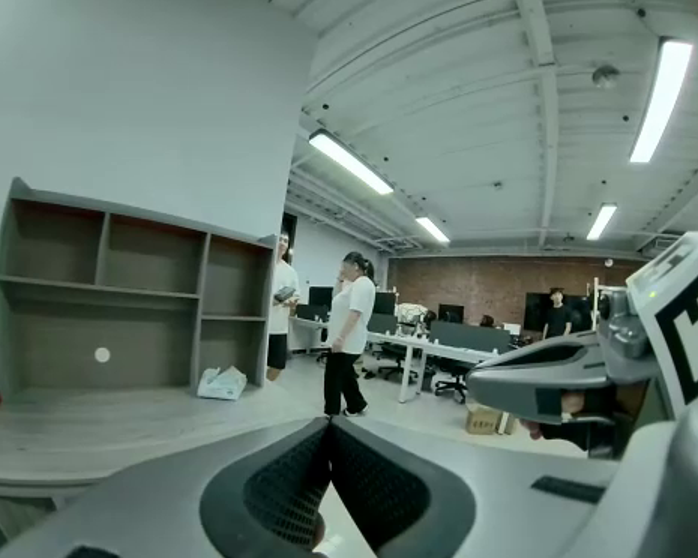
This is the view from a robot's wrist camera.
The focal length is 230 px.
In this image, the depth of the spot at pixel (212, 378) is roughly 62.8 centimetres.
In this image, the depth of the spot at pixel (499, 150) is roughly 215.7 centimetres.
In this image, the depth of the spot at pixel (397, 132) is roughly 222.5 centimetres.
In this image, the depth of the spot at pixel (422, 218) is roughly 361.2 centimetres.
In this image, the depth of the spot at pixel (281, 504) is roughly 5.7 centimetres.
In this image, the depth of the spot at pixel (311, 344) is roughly 449.7 centimetres.
